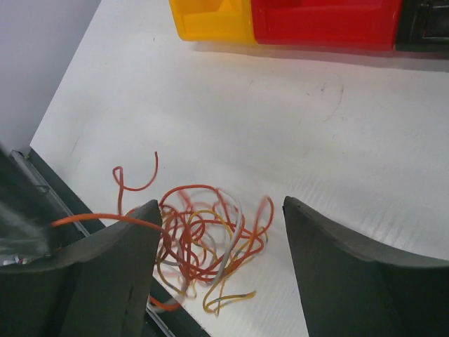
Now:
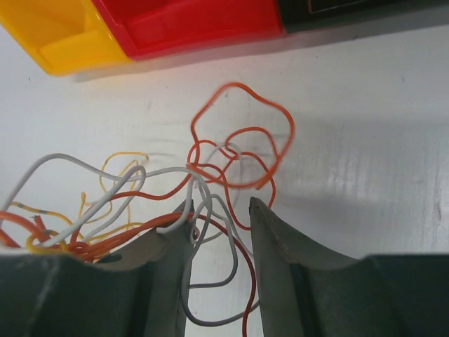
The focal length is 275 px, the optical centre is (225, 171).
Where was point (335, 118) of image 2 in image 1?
[411, 128]
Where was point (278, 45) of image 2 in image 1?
[380, 62]
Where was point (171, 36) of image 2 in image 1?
[298, 31]
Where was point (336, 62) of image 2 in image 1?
[427, 85]
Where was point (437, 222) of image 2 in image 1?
out of view
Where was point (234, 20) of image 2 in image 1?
[356, 30]
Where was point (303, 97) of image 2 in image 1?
[388, 106]
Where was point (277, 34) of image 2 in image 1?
[387, 49]
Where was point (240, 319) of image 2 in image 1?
hidden
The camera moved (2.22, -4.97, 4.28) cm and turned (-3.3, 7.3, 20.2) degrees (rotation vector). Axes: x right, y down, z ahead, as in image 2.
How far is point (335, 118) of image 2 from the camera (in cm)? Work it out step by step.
Match in image 1: (411, 128)
Lens distortion: small
With the camera's turn undone = (411, 128) rotated by (3.3, -7.3, -20.2) degrees = (340, 63)
Parallax in y = 63 - 118 = -55 px
Pixels from centre = 63 - 171 = -108 px
Depth = (focal length * move down - pixels from centre * move ahead) / parallax = (275 * (-4.97) - (-108) * 4.28) / (-55) = (-1366.75 - (-462.24)) / (-55) = -904.51 / (-55) = 16.4 cm
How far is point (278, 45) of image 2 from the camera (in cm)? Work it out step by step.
Match in image 1: (380, 62)
Lens distortion: small
With the camera's turn undone = (380, 62) rotated by (3.3, -7.3, -20.2) degrees = (294, 9)
Parallax in y = 9 - 45 = -36 px
Pixels from centre = 9 - 171 = -162 px
Depth = (focal length * move down - pixels from centre * move ahead) / parallax = (275 * (-4.97) - (-162) * 4.28) / (-36) = (-1366.75 - (-693.36)) / (-36) = -673.39 / (-36) = 18.7 cm
